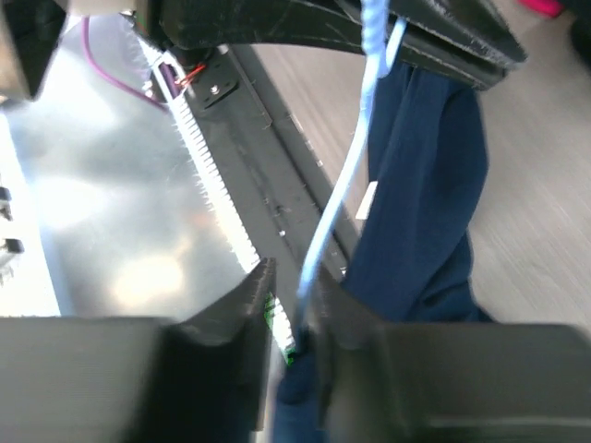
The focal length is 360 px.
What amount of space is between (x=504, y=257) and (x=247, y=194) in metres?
0.330

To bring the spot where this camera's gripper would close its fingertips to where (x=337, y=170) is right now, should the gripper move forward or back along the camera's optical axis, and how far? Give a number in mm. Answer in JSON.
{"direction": "forward", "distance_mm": 328}

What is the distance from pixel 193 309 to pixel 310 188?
0.785ft

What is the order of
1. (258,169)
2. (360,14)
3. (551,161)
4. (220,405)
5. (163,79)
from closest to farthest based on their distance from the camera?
(220,405), (360,14), (551,161), (258,169), (163,79)

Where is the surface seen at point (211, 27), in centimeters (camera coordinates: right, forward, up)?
(-2.6, 10.9, 5.9)

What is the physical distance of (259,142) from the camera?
0.522 metres

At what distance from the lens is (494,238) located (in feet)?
1.322

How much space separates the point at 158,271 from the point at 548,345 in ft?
1.855

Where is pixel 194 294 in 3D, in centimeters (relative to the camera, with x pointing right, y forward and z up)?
(-14.7, 51.8, -10.6)

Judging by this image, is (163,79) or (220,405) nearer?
(220,405)

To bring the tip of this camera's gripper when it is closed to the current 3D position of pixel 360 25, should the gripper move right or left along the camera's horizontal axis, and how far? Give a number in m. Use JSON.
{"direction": "right", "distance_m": 0.024}

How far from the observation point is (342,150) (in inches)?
18.86

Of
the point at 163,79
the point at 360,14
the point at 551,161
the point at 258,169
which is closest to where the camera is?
the point at 360,14

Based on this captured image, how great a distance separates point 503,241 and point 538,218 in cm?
4.3

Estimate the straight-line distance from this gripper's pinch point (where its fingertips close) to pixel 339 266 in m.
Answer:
0.316

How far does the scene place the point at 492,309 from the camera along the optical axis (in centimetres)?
39.3

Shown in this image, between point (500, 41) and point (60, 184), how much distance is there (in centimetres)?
71.9

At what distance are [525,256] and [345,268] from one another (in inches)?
7.87

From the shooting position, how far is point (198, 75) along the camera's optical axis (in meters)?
0.571

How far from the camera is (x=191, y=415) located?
42mm

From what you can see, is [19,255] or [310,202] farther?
[19,255]

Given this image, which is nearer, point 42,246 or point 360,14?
point 360,14

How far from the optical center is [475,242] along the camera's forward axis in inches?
16.10

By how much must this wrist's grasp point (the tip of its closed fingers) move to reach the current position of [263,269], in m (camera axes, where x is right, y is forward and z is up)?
(-0.009, -0.026, 0.001)

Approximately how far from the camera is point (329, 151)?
0.485 meters

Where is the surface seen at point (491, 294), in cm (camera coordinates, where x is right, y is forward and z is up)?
(21.5, 39.6, -8.1)

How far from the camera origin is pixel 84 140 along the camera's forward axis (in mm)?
640
